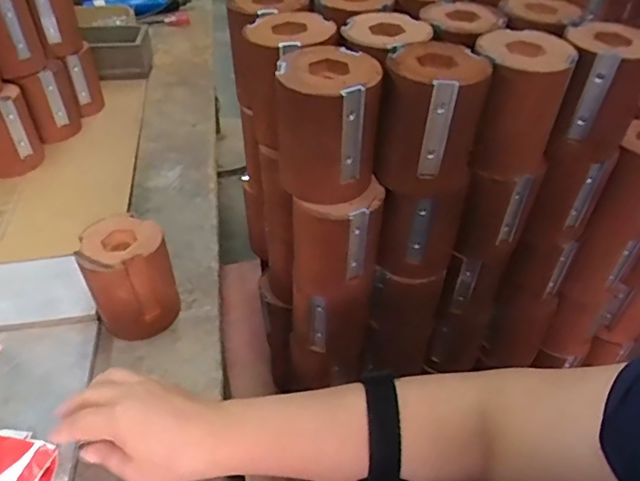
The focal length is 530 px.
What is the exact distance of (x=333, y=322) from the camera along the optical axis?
57.0 cm

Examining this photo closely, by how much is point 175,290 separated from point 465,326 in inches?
13.14

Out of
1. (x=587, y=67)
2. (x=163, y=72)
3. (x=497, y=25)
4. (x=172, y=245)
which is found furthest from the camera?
(x=163, y=72)

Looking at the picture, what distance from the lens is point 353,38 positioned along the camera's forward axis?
1.479ft

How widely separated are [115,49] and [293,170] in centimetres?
62.3

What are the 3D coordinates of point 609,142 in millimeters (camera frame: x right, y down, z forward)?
(269, -92, 496)

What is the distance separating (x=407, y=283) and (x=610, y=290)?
0.907 feet

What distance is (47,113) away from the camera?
29.60 inches

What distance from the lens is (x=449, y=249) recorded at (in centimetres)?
51.3

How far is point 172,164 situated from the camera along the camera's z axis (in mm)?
762

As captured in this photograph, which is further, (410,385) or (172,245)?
(172,245)

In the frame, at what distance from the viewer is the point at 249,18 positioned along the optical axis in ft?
1.587

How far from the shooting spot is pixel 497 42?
1.444ft

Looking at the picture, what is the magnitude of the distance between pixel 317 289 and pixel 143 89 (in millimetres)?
647

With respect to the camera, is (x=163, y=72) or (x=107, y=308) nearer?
(x=107, y=308)

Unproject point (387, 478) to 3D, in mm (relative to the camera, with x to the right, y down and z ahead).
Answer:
(45, 160, 357)

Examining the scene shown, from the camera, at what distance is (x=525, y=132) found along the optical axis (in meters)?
0.473

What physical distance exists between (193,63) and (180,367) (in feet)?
2.365

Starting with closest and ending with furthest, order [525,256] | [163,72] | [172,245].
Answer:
[525,256] < [172,245] < [163,72]

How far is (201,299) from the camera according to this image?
1.854ft

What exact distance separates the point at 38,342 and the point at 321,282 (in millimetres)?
276

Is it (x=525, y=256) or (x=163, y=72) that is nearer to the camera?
(x=525, y=256)

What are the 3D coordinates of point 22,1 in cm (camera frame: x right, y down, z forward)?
(-38.7, -31.1, 69.2)
